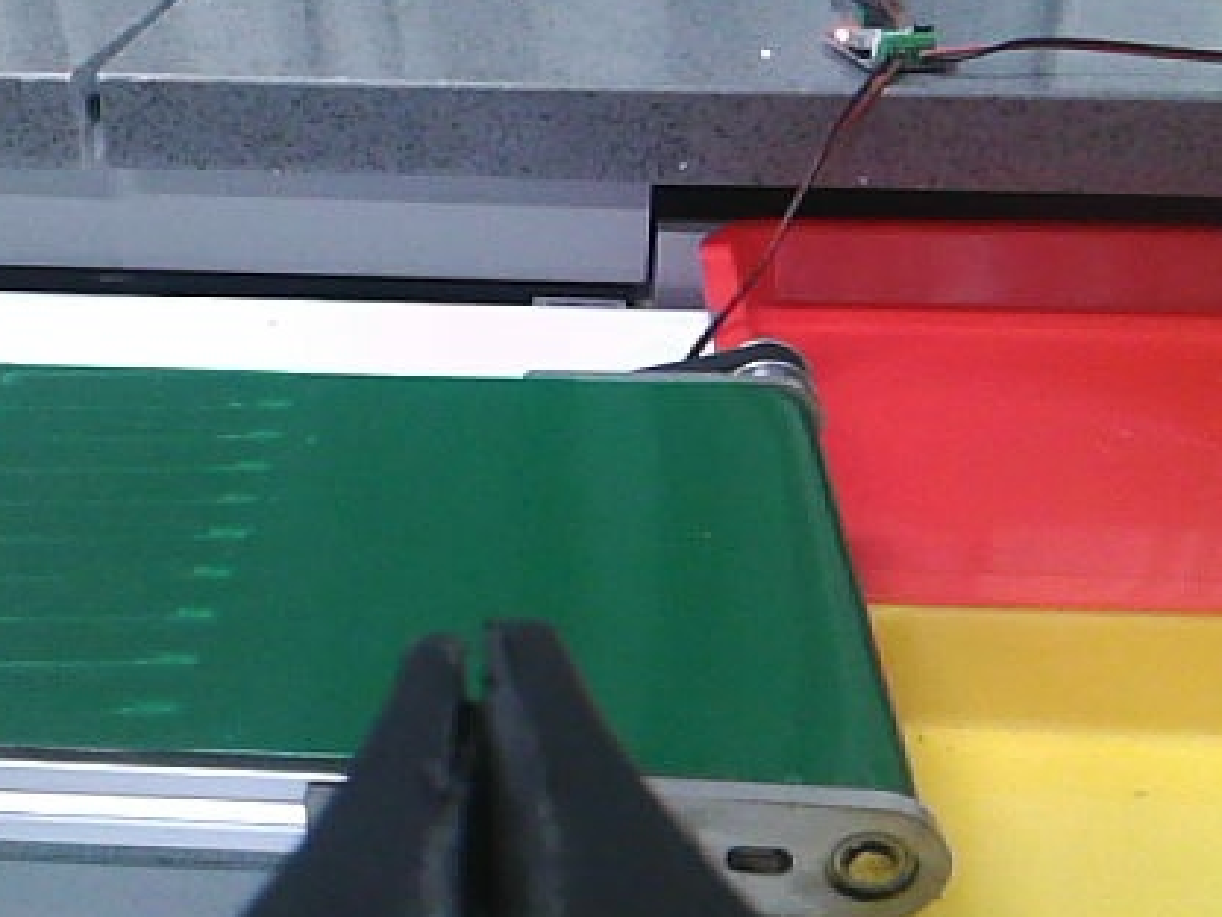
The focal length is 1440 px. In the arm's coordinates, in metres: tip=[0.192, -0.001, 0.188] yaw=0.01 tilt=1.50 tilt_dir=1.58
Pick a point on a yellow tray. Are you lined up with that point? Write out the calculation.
Yellow tray: pixel (1170, 800)
Spot straight below the gripper: below the picture
Error right in the picture ≈ 0.157 m
Error up in the picture ≈ 0.178 m
Picture right, in the arm's axes = (cos(yaw), sin(yaw)) = (cos(0.01), sin(0.01)) = (1.000, 0.010)
Picture up, in the arm's axes = (-sin(yaw), cos(yaw)) = (-0.010, 1.000)
Move = error right × picture right + error up × picture up = 0.157 × (1.000, 0.010) + 0.178 × (-0.010, 1.000) = (0.155, 0.180) m
Target = tip + move = (0.192, -0.001) + (0.155, 0.180) = (0.347, 0.179) m
Distance to move = √(0.155² + 0.180²) = 0.238 m
Lined up (within 0.02 m)? 0.238 ≥ 0.02, so no
